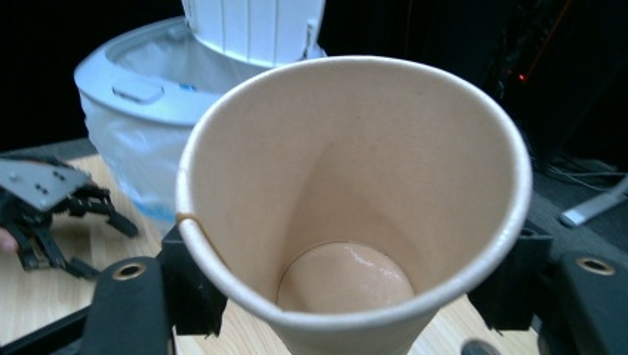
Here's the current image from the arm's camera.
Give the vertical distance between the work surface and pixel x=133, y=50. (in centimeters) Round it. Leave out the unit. 25
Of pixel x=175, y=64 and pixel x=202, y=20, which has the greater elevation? pixel x=202, y=20
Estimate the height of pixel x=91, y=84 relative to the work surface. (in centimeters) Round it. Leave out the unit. 25
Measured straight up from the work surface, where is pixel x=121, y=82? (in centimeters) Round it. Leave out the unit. 26
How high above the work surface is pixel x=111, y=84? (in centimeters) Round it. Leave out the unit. 25
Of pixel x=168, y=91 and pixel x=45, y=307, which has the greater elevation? pixel x=168, y=91
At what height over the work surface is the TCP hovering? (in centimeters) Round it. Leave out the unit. 28
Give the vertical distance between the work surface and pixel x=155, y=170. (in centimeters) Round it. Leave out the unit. 19
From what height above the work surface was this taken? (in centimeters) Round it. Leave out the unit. 36
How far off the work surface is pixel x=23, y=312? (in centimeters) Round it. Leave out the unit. 0
